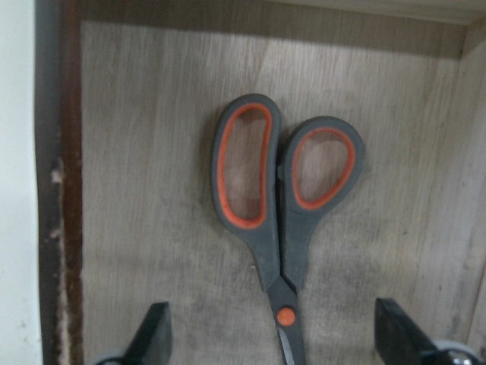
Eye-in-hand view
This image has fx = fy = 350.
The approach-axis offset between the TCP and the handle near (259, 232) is 1.1 inches.
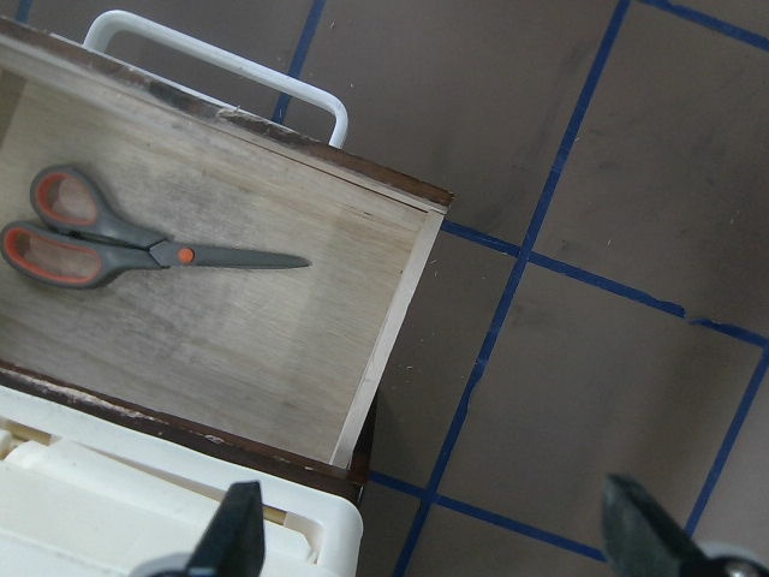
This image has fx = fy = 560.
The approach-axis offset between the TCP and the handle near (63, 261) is 8.6 inches.
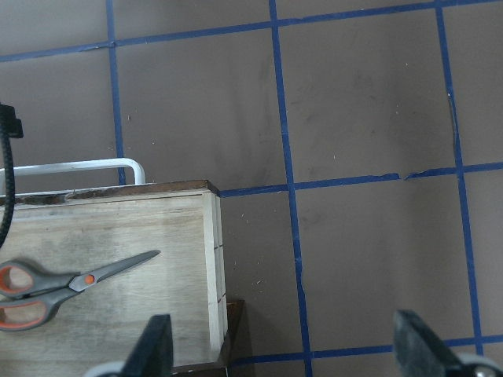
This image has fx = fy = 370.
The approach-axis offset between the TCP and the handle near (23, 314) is 9.2 inches.
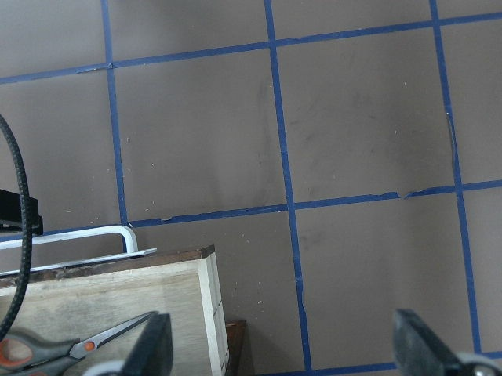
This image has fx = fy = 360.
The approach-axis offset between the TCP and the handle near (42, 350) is 8.8 inches.
